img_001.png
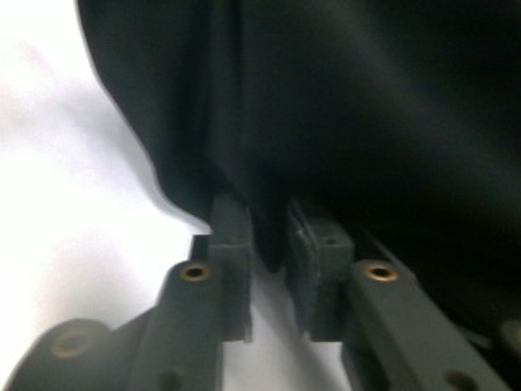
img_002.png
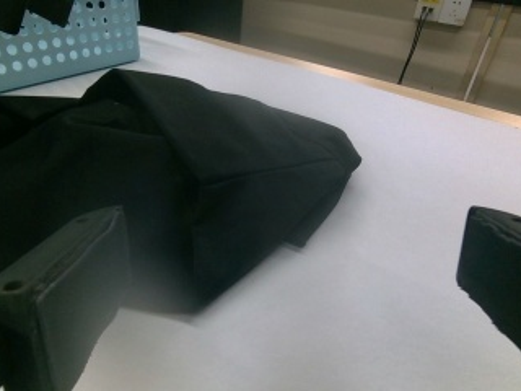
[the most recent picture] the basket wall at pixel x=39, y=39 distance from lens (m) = 0.361
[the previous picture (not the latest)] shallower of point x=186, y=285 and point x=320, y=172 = point x=186, y=285
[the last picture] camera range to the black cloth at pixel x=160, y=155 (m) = 0.171
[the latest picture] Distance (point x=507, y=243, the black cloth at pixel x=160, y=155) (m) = 0.143
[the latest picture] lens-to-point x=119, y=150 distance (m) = 0.170
